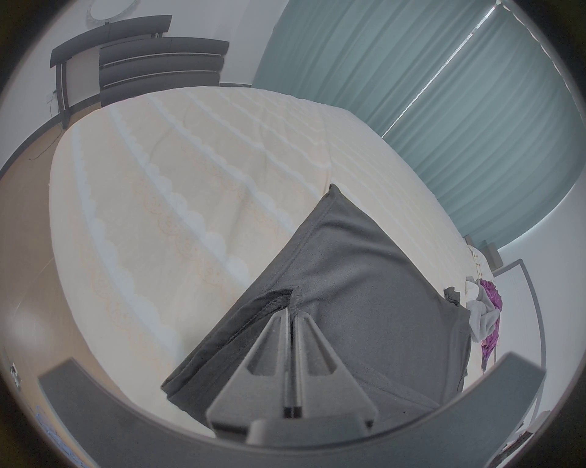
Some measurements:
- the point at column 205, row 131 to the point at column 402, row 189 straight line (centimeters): 57.2
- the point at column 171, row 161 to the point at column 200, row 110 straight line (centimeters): 16.1
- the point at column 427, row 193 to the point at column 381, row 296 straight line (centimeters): 95.9
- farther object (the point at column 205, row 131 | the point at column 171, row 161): point at column 205, row 131
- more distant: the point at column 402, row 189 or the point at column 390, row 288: point at column 402, row 189
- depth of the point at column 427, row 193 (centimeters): 75.0
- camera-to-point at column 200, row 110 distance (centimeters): 21.8
